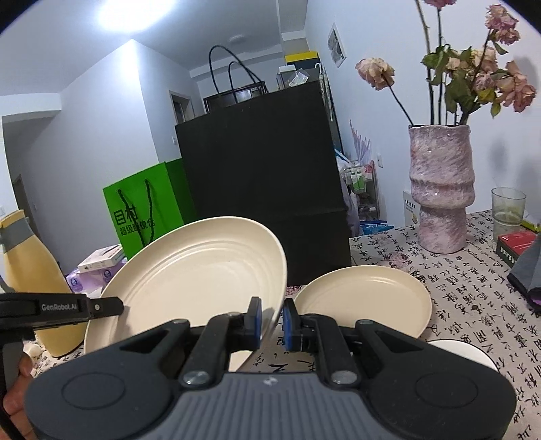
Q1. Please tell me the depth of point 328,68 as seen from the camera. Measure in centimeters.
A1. 219.7

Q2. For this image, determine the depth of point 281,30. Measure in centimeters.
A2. 260.0

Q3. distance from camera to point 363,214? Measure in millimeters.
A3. 2011

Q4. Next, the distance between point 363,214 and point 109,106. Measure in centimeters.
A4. 303.7

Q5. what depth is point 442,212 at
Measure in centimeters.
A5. 38.8

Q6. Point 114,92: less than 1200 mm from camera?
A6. no

